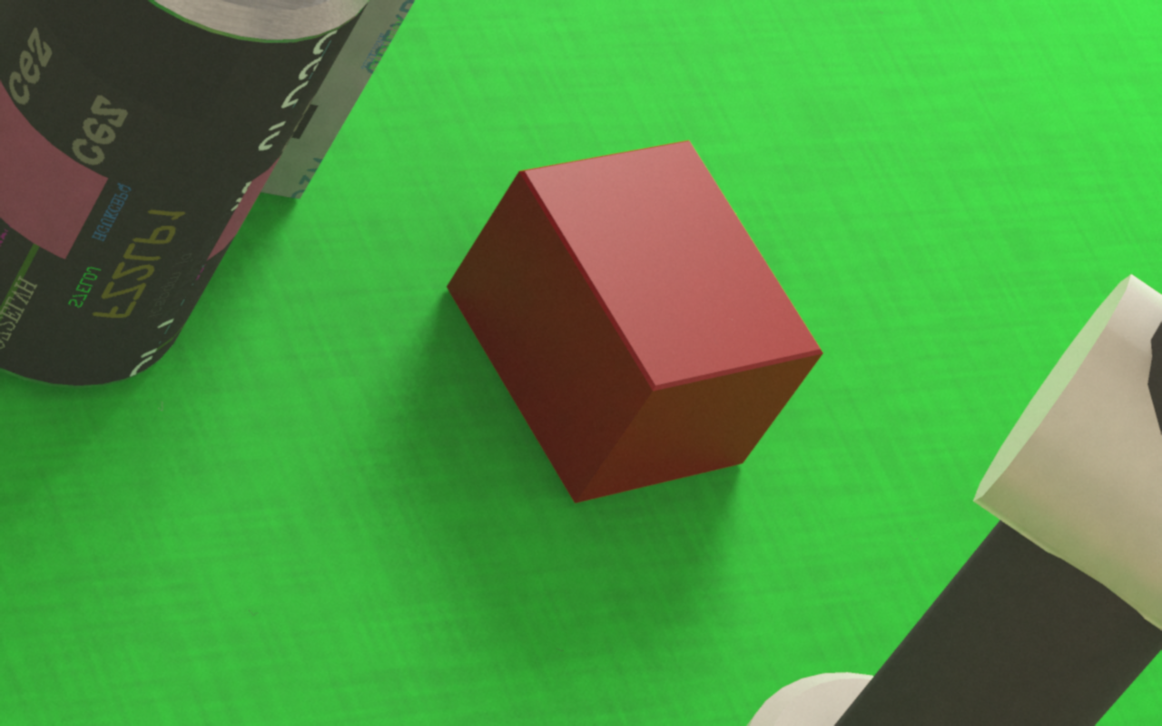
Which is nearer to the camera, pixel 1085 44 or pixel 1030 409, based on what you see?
pixel 1030 409

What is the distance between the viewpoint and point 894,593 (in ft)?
3.48

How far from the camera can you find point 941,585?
106.8cm

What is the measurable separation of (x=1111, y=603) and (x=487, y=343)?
0.21 metres

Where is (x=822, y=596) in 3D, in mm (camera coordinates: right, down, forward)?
(54, 52, 1050)

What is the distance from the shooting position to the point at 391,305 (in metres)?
1.05

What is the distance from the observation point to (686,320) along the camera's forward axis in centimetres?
102.3

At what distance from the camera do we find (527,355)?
104.0 centimetres

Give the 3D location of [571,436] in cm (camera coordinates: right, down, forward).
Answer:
(-0.2, 1.6, 103.2)

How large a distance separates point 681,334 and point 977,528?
105 mm

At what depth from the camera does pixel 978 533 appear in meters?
1.08

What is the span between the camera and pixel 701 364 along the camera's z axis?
1016 millimetres

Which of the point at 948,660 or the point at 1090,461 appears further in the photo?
the point at 948,660

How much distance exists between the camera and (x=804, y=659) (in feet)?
3.40

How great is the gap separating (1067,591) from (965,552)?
0.18m

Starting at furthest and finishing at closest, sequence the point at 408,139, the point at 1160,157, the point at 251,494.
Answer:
the point at 1160,157 → the point at 408,139 → the point at 251,494

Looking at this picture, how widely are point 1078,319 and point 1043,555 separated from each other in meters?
0.25
